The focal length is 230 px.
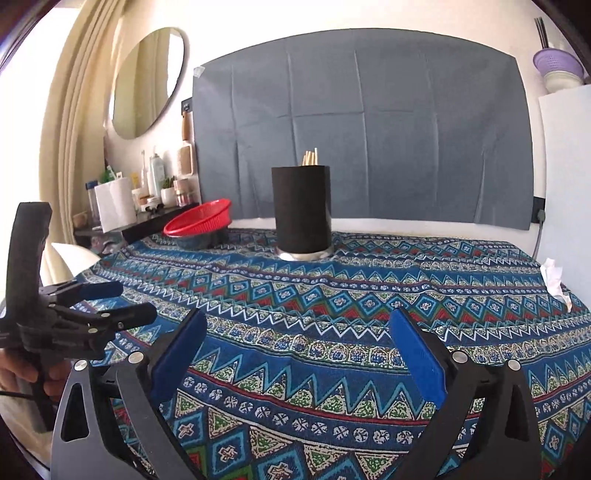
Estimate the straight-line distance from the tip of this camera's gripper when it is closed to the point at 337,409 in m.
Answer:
0.090

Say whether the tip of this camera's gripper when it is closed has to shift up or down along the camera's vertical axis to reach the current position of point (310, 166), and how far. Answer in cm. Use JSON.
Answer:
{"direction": "up", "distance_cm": 16.7}

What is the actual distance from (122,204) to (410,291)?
29.66 inches

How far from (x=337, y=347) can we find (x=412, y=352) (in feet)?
0.431

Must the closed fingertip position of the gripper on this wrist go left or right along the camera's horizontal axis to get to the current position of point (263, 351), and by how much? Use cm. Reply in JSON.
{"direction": "left", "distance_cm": 3.2}

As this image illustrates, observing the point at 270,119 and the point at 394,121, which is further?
the point at 270,119

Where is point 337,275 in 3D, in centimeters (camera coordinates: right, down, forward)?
(6.5, 4.5, 34.2)

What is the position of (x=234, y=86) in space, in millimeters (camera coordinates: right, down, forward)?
(-203, -531, 604)

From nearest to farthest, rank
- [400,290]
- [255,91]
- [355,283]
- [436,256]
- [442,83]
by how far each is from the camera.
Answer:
[400,290] < [355,283] < [436,256] < [442,83] < [255,91]

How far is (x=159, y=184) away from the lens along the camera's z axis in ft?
2.546

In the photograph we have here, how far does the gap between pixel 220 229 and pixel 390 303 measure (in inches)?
15.20

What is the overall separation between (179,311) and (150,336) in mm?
57

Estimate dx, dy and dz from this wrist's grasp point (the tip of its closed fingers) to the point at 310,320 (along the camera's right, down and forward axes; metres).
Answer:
(0.015, 0.045, 0.110)

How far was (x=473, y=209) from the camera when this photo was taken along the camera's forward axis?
515mm

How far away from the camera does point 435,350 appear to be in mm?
67

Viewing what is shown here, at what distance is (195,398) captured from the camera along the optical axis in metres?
0.142

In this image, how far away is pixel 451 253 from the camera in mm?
381

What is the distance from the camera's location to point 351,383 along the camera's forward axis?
0.512 feet

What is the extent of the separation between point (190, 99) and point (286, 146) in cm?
45.2

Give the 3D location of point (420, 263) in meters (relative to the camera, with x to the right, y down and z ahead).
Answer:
(0.219, 0.030, 0.352)

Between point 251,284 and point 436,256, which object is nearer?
point 251,284

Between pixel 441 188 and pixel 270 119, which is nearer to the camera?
pixel 441 188

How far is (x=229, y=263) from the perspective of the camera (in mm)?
407

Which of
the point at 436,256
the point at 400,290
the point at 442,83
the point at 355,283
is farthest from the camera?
the point at 442,83

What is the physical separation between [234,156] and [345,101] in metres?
0.391

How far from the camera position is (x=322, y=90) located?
0.540 meters

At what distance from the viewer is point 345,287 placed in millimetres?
305
